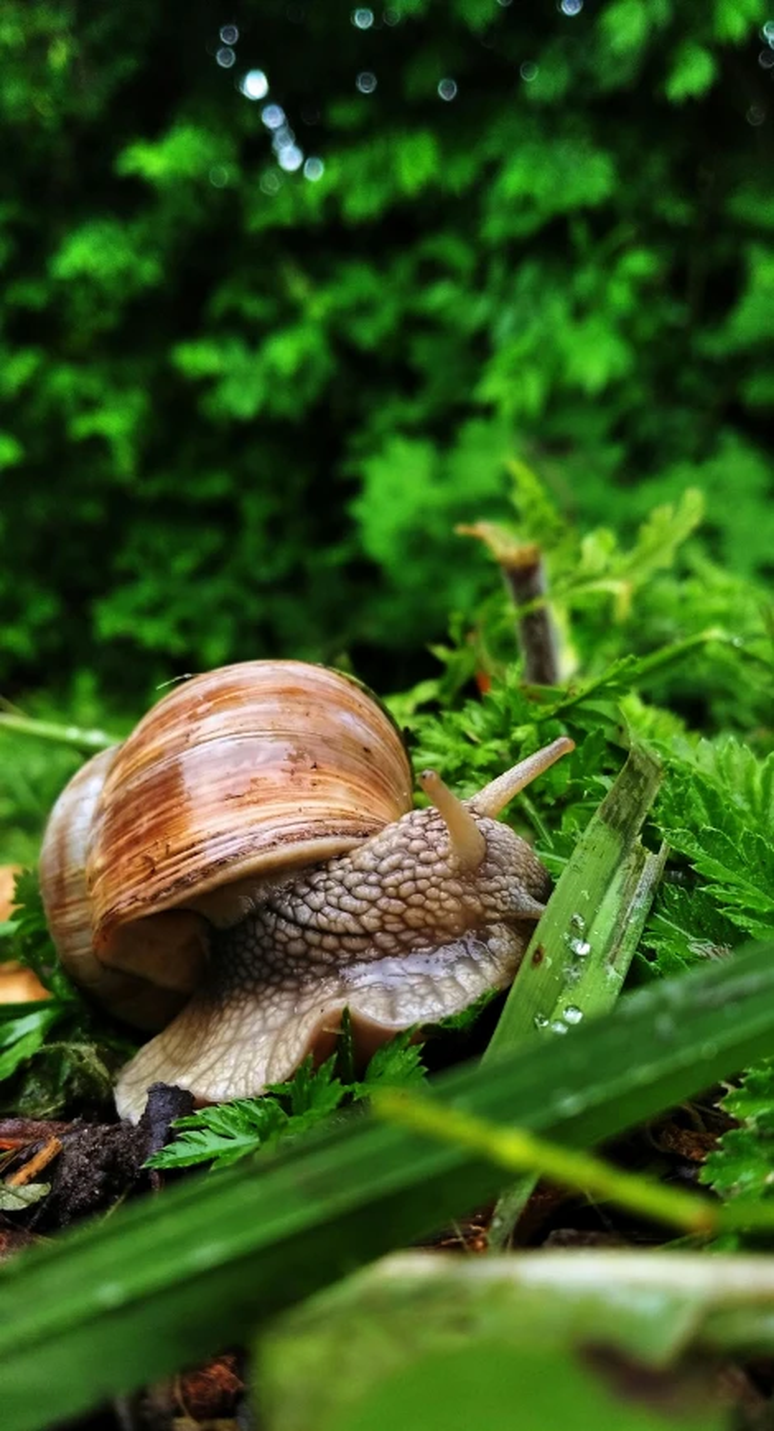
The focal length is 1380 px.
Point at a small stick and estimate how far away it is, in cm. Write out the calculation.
Position in the image: (524, 600)
Edges: (494, 522), (555, 684)
Apparent span = sqrt((555 - 494)^2 + (684 - 522)^2) = 173 px
Real span ≈ 2.4 cm
Distance from the camera = focal length * real span / apparent span = 1380 * 2.4 / 173 = 19.1 cm
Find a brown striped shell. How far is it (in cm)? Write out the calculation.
Position in the image: (209, 822)
Edges: (61, 950), (364, 690)
Apparent span = sqrt((364 - 61)^2 + (950 - 690)^2) = 399 px
Real span ≈ 3.9 cm
Distance from the camera = focal length * real span / apparent span = 1380 * 3.9 / 399 = 13.5 cm
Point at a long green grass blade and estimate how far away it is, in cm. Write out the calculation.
Position in the image: (583, 937)
Edges: (489, 1244), (648, 755)
Apparent span = sqrt((648 - 489)^2 + (1244 - 755)^2) = 514 px
Real span ≈ 4.4 cm
Distance from the camera = focal length * real span / apparent span = 1380 * 4.4 / 514 = 11.8 cm
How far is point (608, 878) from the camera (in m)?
0.122
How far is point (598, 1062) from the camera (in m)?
0.081
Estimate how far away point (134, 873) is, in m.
0.131
